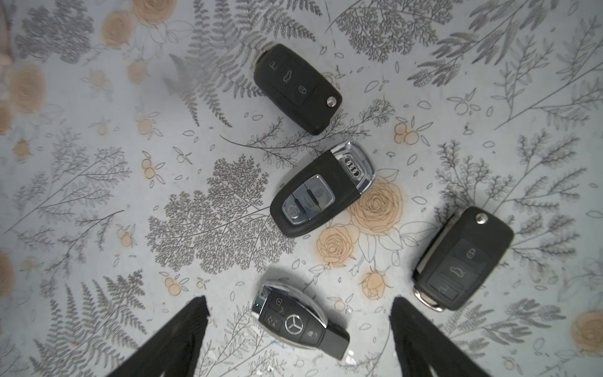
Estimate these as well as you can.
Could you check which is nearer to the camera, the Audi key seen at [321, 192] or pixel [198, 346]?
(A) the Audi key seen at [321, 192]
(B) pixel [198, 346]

B

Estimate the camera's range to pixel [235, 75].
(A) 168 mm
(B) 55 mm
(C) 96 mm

A

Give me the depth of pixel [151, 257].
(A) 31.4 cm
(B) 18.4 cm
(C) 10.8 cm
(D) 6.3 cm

B

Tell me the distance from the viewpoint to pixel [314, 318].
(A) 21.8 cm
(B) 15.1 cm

B

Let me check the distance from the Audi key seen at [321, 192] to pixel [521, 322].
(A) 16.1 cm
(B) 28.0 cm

A

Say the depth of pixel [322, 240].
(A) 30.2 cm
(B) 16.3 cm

B

